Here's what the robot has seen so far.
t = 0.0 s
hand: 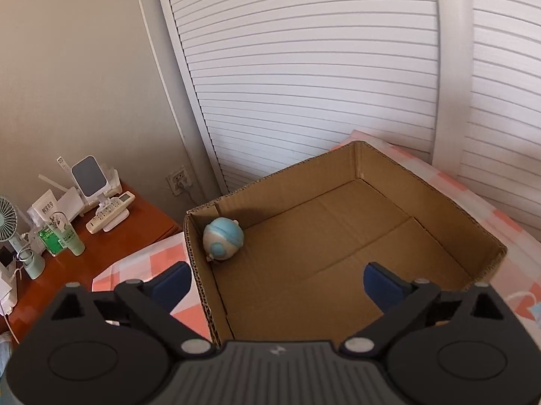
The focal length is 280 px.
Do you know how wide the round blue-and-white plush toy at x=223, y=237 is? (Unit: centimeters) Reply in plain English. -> The width across the round blue-and-white plush toy at x=223, y=237 works out to 4.9 cm.
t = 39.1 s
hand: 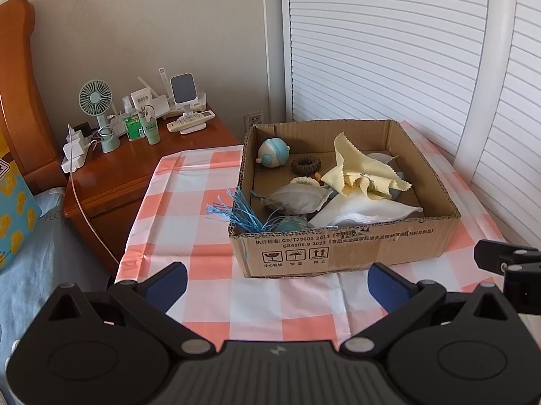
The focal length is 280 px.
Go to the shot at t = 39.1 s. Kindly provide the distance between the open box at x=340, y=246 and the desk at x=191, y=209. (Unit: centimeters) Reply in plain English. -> The distance from the open box at x=340, y=246 to the desk at x=191, y=209 is 23.9 cm.
